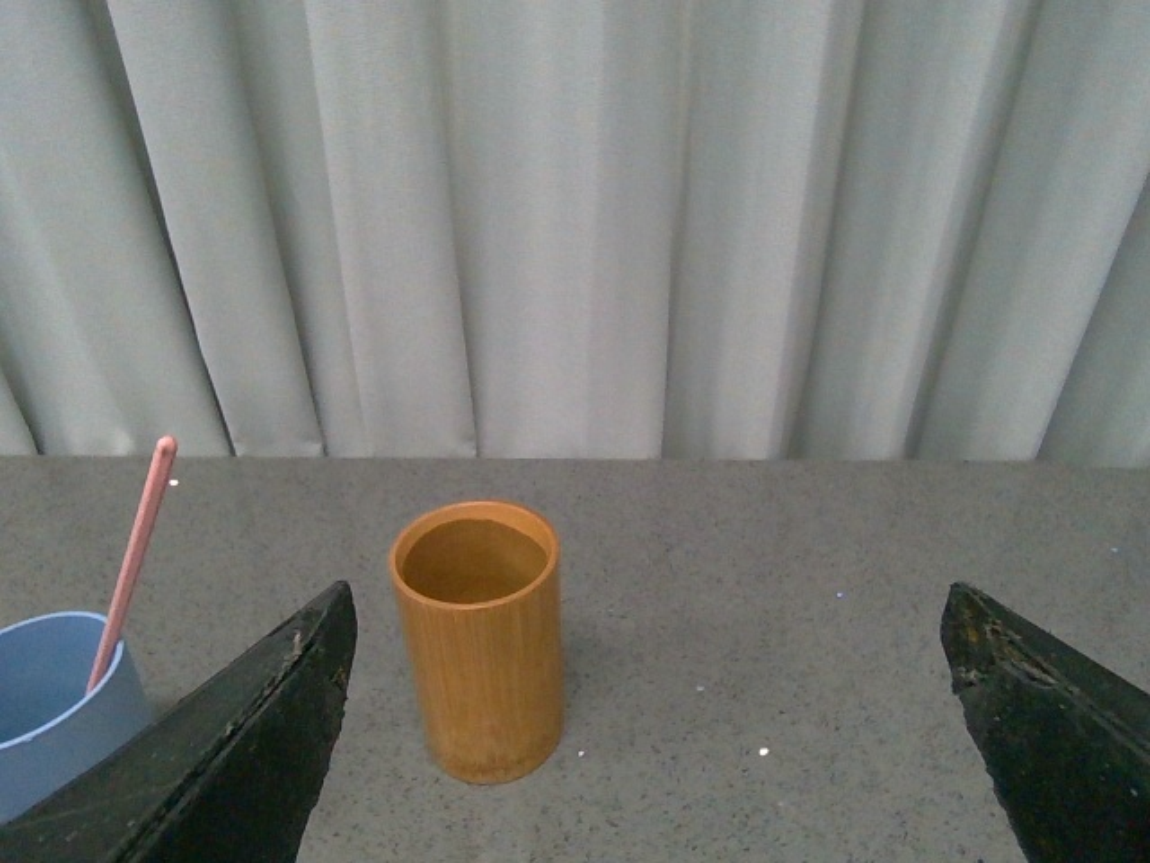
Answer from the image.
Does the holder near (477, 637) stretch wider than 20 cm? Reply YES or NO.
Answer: NO
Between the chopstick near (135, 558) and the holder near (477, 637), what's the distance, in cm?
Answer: around 14.3 cm
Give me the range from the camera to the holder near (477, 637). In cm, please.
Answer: around 32.4 cm
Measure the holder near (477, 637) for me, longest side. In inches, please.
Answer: around 5.8 in
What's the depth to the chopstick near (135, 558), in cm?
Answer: around 28.3 cm
